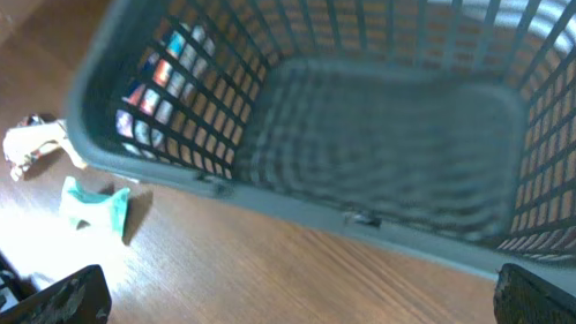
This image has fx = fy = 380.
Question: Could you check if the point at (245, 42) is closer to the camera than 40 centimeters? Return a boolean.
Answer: False

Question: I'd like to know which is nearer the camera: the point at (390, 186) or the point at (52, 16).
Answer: point at (390, 186)

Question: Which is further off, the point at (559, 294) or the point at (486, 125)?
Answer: point at (486, 125)

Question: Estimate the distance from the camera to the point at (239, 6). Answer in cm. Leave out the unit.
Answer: 45.6

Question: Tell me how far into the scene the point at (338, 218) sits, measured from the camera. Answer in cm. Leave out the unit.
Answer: 22.8

